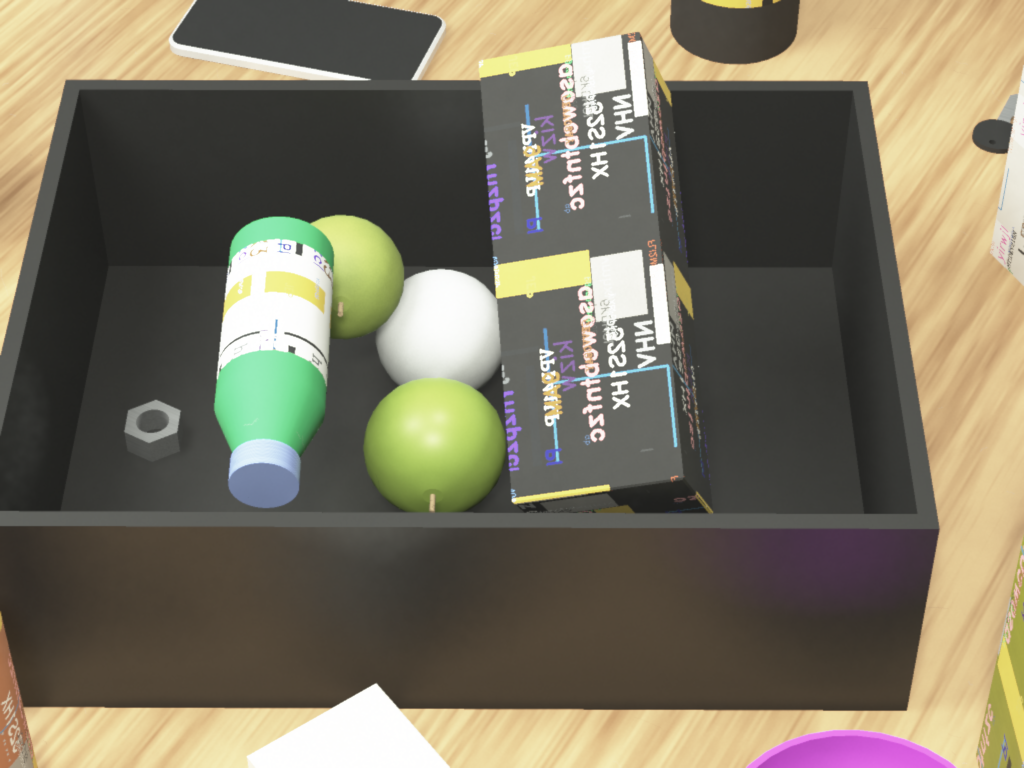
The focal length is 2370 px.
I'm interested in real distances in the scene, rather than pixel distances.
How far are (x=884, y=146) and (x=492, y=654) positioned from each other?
0.453 m

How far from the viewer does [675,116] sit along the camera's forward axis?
1185 mm

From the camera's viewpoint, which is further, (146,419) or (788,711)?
(146,419)

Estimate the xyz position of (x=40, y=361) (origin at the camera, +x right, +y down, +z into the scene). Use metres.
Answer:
(-0.216, -0.010, 1.086)

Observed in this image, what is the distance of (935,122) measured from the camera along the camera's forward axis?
134.8cm

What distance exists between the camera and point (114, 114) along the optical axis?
118.8cm

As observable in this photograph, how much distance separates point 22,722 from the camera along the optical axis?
0.962 meters

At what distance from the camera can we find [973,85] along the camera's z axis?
137.2 centimetres

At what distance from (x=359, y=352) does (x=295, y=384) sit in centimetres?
19.3

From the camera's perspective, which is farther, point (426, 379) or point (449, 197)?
point (449, 197)

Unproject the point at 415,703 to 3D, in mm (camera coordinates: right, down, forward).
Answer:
(-43, 141, 1048)

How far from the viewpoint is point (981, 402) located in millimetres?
1186

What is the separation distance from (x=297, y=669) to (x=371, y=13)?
513 mm

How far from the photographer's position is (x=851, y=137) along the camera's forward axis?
1178mm

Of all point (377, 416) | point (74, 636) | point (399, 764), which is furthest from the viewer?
point (377, 416)

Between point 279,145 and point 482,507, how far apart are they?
0.717 ft

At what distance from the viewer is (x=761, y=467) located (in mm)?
1151

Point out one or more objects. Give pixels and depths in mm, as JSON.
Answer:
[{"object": "bottle", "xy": [274, 355], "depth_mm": 1024}, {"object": "nut", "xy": [150, 421], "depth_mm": 1168}]
